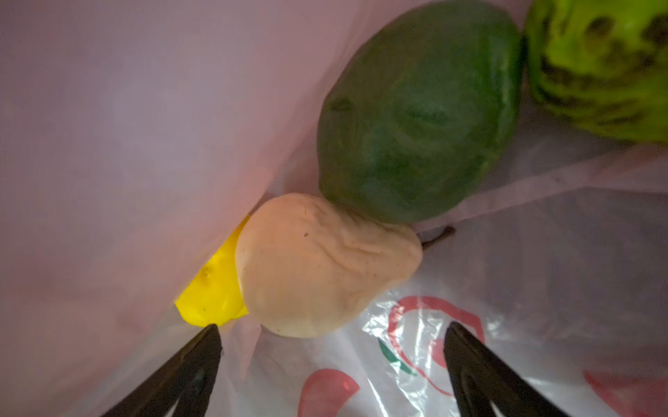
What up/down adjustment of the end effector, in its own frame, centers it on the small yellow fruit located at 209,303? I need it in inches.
down 0.8 inches

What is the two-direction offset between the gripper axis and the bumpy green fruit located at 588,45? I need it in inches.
right 2.4 inches, up 3.7 inches

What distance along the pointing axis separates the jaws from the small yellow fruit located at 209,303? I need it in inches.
1.3 inches

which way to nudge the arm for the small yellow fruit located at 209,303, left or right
left

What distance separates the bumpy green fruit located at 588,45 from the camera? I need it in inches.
2.1 inches

